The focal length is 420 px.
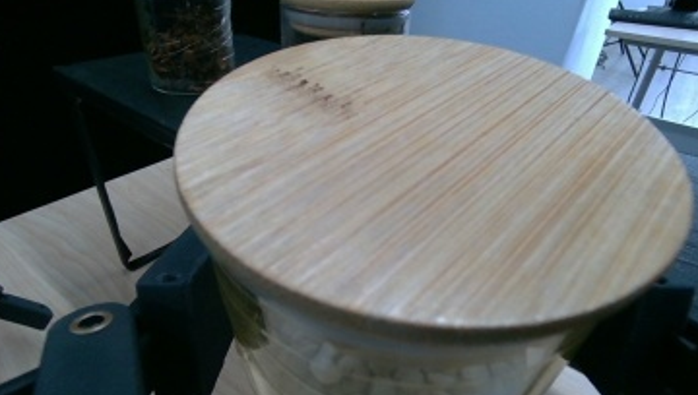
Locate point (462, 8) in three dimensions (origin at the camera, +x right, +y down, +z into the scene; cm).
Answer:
(44.5, -74.1, 165.6)

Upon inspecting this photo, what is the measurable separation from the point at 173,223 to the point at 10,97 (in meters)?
0.761

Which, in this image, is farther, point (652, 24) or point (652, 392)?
point (652, 24)

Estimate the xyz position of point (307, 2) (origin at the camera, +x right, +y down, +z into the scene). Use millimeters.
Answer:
(-18, -85, 185)

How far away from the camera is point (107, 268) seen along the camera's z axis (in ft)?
1.516

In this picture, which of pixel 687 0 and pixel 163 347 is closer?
pixel 163 347

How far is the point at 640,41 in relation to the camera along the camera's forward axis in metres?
1.214

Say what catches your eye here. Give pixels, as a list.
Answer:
- round bamboo lid [427, 177]

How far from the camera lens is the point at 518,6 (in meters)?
1.551

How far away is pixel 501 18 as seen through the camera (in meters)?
1.600

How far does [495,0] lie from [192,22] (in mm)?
1570

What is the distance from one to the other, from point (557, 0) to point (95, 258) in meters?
1.626

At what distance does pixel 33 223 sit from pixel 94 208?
0.068m

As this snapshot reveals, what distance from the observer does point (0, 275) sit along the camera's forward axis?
44.8cm

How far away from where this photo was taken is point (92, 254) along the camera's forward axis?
479 mm

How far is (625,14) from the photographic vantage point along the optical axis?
1.381m

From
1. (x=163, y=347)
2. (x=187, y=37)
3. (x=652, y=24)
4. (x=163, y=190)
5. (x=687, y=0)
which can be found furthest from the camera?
(x=687, y=0)

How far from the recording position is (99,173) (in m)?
0.392
